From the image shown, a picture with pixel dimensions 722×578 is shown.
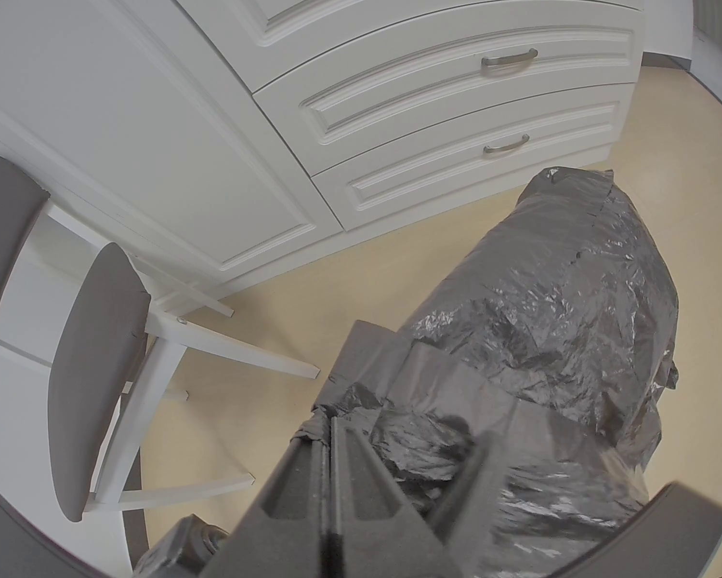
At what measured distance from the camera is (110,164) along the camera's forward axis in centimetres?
27.3

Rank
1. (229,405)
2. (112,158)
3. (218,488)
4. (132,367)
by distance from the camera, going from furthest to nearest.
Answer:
(229,405)
(218,488)
(112,158)
(132,367)

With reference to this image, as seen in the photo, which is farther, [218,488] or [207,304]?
[207,304]

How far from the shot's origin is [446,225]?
60.8cm

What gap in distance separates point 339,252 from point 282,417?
0.454 metres

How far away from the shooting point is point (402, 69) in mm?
297

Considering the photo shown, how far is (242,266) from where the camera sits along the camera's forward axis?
626 millimetres

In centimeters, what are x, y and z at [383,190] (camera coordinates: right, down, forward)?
(5.1, -20.7, 51.1)

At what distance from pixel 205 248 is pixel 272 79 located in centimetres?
41.7

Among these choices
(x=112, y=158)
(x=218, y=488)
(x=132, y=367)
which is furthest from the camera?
(x=218, y=488)

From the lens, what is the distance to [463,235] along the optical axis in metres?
0.584

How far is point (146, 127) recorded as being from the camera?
255mm

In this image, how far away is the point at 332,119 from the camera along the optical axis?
350 mm

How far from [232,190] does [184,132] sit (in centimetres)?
14.1

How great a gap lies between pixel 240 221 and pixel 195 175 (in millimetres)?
145

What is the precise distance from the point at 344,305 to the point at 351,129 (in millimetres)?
389

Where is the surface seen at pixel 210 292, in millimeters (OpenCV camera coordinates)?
(-480, 11, 707)

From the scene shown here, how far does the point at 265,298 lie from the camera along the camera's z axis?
70.6 centimetres

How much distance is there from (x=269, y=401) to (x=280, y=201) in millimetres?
479

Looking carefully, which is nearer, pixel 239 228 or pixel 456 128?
pixel 456 128

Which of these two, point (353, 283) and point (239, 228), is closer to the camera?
point (239, 228)

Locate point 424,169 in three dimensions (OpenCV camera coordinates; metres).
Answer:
(0.133, -0.239, 0.477)

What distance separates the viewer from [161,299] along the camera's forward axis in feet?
2.186
